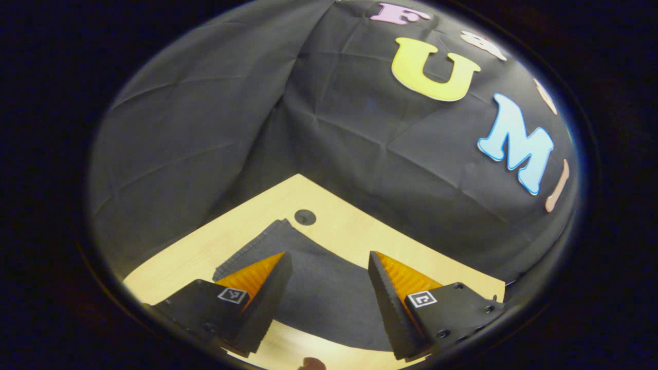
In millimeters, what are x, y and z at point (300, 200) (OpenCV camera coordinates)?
(-82, 45, 458)

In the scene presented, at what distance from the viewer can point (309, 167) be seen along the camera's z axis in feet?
2.679

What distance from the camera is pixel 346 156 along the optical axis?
663 millimetres

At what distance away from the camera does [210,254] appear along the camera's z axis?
0.764 feet

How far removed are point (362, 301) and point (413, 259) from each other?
21.1cm

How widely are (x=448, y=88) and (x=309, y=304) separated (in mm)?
769

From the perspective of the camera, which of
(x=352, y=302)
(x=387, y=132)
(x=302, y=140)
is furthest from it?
(x=302, y=140)

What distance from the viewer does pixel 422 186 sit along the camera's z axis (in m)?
0.503

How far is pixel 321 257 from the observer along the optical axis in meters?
0.311

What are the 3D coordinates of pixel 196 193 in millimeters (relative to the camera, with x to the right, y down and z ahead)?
(-721, 44, 668)

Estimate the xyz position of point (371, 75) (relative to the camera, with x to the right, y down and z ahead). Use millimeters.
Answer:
(168, -504, 489)

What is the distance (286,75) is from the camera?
2.408 feet

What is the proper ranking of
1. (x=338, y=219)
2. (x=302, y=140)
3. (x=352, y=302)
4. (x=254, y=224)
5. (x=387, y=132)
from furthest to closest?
(x=302, y=140), (x=387, y=132), (x=338, y=219), (x=254, y=224), (x=352, y=302)

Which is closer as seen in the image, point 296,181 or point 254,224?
point 254,224

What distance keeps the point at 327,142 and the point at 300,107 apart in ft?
0.943

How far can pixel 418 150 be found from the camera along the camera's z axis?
18.96 inches

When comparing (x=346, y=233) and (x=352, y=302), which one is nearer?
(x=352, y=302)

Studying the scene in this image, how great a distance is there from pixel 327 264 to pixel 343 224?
0.147 m

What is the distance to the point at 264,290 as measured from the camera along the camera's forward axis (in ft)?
0.254

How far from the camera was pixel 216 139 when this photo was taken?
25.33 inches

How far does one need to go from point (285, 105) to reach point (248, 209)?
743 mm

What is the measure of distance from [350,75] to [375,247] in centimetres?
73.5

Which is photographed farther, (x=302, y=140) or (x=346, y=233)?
(x=302, y=140)
